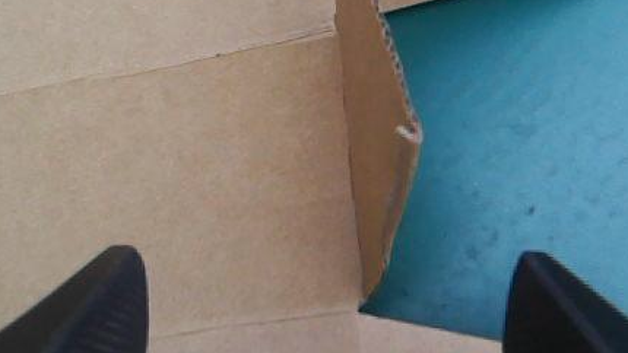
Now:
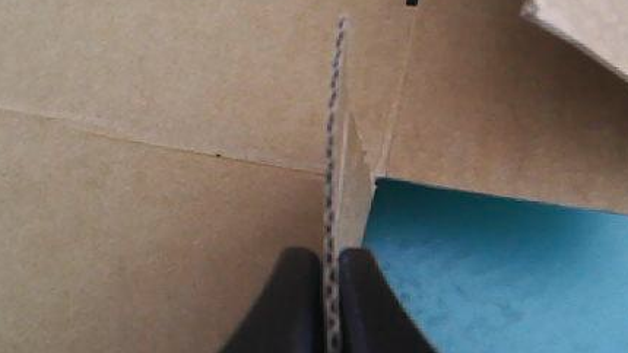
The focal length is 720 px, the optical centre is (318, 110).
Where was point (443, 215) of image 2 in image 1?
[425, 61]
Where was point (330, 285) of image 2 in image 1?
on the gripper
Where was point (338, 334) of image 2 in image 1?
on the gripper
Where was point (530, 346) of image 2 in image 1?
[553, 154]
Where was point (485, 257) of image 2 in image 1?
[480, 86]
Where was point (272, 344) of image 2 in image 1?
on the gripper
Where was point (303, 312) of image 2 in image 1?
on the gripper
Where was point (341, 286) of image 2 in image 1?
on the gripper
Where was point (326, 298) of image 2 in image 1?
on the gripper
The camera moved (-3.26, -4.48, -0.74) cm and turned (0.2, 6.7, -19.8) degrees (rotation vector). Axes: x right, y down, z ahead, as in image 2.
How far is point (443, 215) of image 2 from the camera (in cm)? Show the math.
Same point in image 1: (425, 61)
Lens distortion: small
Corrected for the turn = (425, 61) rotated by (-0.2, -6.7, 19.8) degrees = (351, 88)
Parallax in y = 88 - 215 = -127 px
Pixels from centre = 88 - 110 = -22 px
Depth = (focal length * move down - pixels from centre * move ahead) / parallax = (720 * (-4.48) - (-22) * (-0.74)) / (-127) = (-3225.6 - 16.28) / (-127) = -3241.88 / (-127) = 25.5 cm
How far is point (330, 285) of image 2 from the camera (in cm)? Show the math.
Same point in image 1: it moves with the camera, so can't triangulate
Depth by eye ~ 10.3 cm
